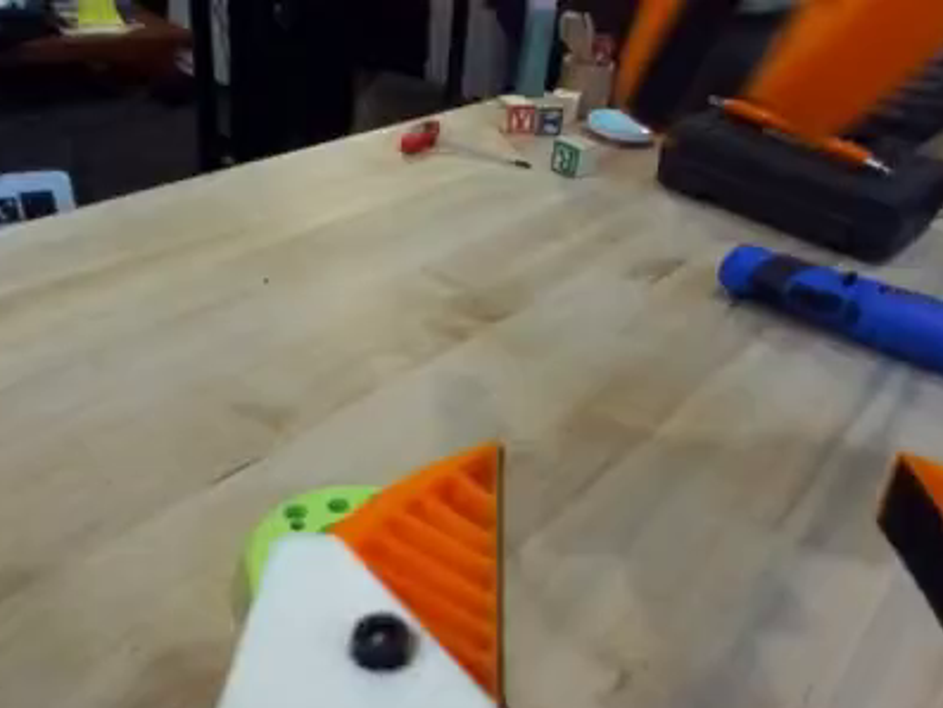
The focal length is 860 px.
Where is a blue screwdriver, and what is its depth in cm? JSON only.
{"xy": [937, 333], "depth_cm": 58.2}
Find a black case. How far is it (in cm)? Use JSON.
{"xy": [842, 205], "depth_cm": 74.0}
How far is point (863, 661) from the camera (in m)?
0.382
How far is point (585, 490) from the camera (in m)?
0.454
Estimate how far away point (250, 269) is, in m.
0.606
